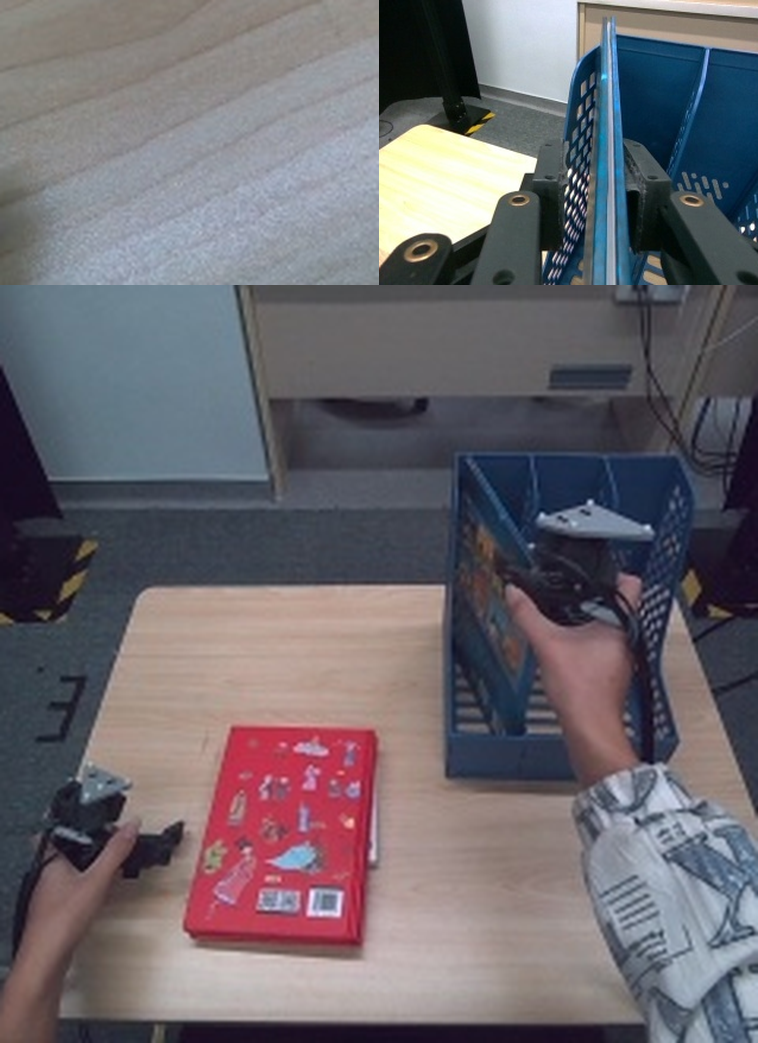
The camera is separated from the point at (114, 60) by 112 millimetres.
The point at (157, 71) sits 111 millimetres from the camera.
The distance from the camera to the point at (68, 259) is 99 millimetres.
From the lens, the point at (22, 124) is about 108 millimetres away.
In camera coordinates, the point at (9, 108) has a depth of 109 millimetres.
The point at (240, 17) appears at a camera distance of 115 millimetres.
The photo places the point at (221, 149) at a depth of 104 millimetres.
